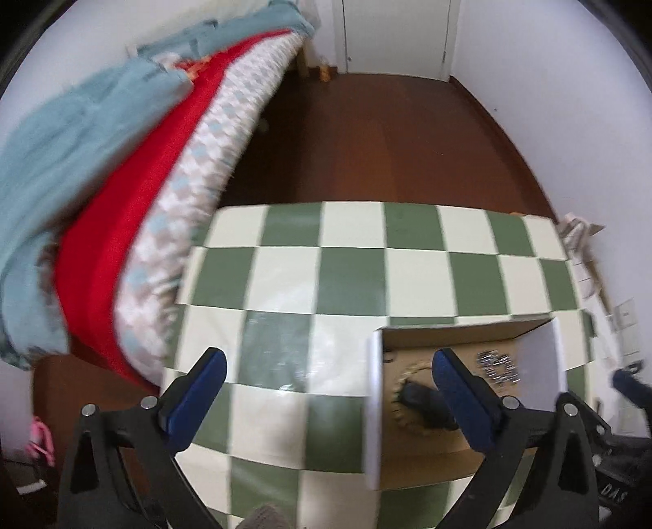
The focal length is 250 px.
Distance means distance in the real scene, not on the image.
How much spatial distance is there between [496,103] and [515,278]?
1.473 m

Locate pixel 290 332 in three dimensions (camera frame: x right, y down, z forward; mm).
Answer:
(-37, 56, 243)

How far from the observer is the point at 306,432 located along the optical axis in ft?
0.654

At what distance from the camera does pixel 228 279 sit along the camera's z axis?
0.899ft

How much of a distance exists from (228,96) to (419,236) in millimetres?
593

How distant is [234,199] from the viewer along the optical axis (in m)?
0.922

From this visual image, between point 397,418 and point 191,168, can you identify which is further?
point 191,168

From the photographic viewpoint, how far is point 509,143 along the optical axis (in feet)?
3.113

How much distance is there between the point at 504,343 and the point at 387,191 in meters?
0.781

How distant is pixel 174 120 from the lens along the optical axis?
0.406 metres

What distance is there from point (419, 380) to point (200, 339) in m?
0.230

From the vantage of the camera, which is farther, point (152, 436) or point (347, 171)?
point (347, 171)

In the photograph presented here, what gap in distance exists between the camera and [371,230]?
288mm

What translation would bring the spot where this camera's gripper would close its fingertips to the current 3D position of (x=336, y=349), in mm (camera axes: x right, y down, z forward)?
(8, 35, 102)

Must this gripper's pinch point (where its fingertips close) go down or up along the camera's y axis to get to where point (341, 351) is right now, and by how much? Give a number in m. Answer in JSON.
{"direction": "down", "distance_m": 0.037}

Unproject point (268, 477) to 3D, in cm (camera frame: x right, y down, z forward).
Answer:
(-5.7, 19.4, 17.8)

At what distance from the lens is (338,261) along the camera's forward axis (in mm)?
274

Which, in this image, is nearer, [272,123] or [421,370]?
[421,370]

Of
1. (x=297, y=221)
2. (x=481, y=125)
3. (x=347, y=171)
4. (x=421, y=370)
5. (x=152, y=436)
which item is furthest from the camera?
(x=481, y=125)

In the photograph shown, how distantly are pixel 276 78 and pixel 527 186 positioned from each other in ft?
3.971

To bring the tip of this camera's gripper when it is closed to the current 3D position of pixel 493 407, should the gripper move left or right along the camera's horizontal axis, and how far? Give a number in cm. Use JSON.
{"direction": "right", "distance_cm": 5.5}

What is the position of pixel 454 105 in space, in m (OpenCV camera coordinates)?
(0.850, -1.151, 1.232)

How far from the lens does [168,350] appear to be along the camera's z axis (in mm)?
239

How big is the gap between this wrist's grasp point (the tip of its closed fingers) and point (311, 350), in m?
0.111

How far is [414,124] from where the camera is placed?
3.618 feet

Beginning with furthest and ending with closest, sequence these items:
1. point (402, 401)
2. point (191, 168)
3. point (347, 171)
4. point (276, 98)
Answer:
point (276, 98) > point (347, 171) > point (191, 168) > point (402, 401)
